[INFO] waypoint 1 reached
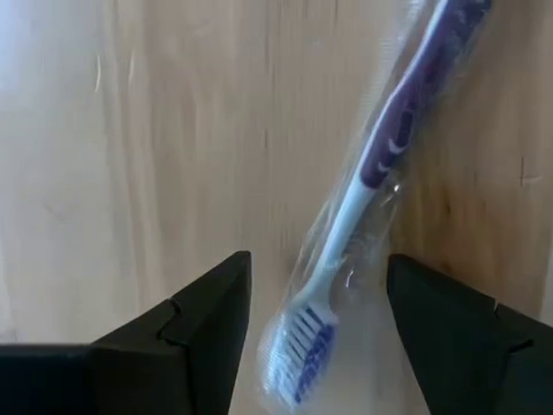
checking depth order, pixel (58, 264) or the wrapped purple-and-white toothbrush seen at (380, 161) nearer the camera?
the wrapped purple-and-white toothbrush seen at (380, 161)

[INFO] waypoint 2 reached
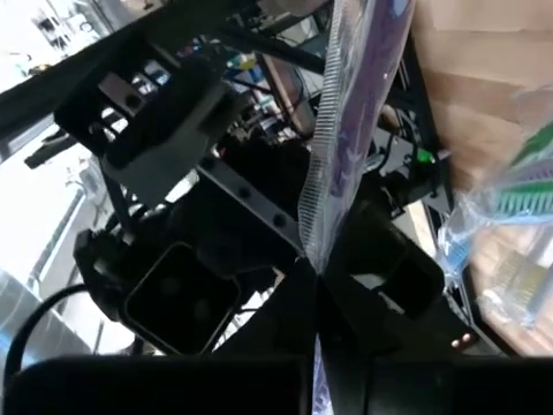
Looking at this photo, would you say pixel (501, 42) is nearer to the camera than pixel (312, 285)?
no

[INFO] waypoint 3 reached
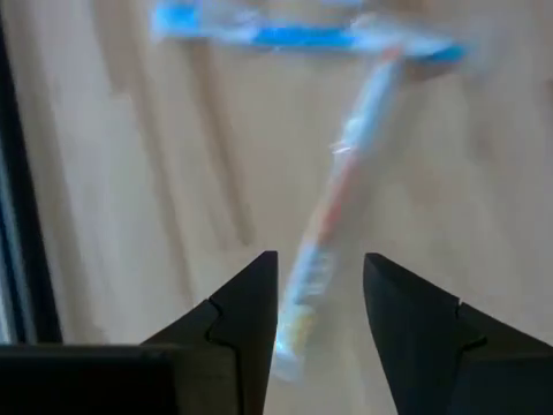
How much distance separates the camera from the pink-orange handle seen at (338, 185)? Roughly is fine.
~22 cm

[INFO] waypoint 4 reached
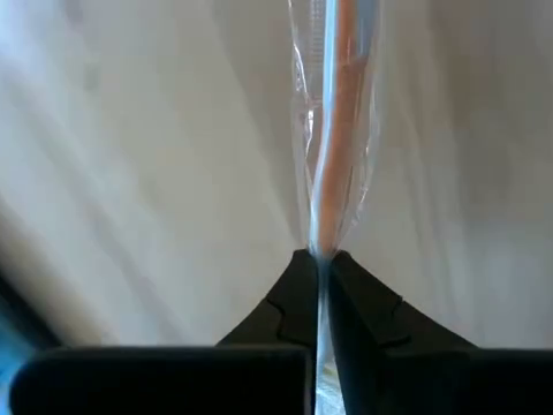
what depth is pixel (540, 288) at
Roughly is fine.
~13 cm

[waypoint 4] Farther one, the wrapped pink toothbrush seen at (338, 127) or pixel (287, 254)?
pixel (287, 254)

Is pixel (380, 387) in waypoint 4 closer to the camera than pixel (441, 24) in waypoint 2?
yes

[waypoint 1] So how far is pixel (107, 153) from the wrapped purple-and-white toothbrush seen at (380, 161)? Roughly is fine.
~8 cm

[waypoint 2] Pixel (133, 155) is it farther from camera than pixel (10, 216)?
no

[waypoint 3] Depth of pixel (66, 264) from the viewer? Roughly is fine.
~25 cm

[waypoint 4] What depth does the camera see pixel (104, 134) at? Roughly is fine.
~14 cm

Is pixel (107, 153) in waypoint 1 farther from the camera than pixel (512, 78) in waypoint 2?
no

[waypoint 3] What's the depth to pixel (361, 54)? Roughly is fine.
~22 cm

